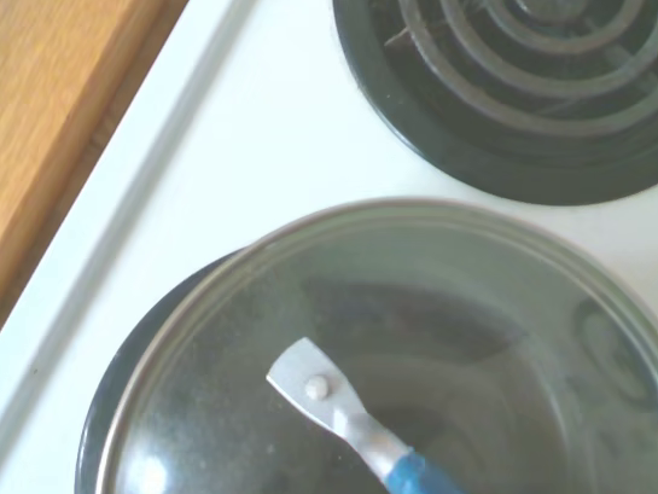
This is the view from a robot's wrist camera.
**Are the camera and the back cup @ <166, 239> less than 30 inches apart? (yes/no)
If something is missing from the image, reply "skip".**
skip

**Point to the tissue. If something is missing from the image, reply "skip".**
skip

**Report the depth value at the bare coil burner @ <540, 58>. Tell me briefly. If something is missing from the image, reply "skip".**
Looks like 11.4 inches.

